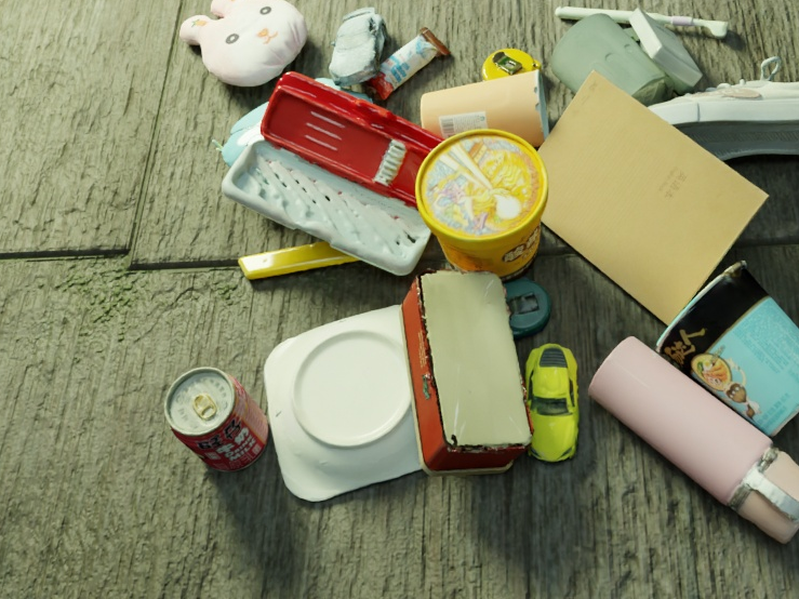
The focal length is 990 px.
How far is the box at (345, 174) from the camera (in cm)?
96.9
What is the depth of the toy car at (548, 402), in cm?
86.6
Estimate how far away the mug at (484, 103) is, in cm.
101.1
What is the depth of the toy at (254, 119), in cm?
103.4
